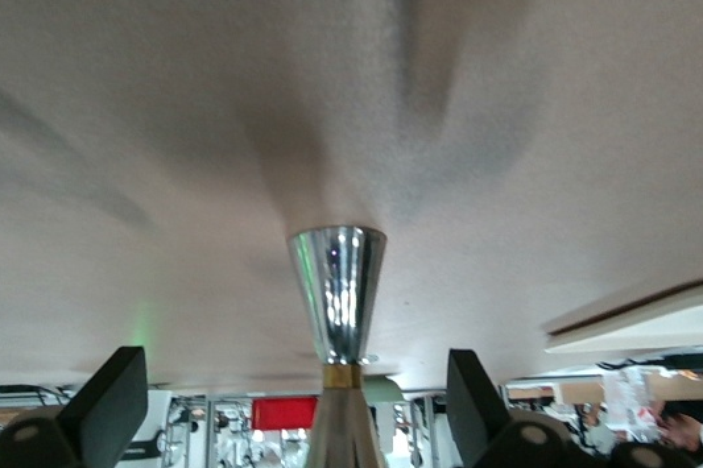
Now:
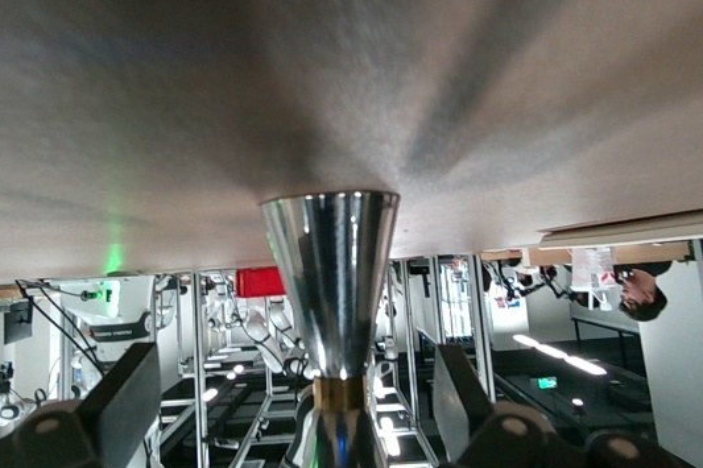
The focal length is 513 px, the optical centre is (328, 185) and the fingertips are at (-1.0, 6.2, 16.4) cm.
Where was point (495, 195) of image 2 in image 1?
[487, 263]
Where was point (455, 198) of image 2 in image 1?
[449, 262]
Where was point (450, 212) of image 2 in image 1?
[448, 287]
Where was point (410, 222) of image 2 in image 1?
[410, 292]
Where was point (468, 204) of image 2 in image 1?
[464, 276]
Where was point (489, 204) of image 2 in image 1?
[484, 279]
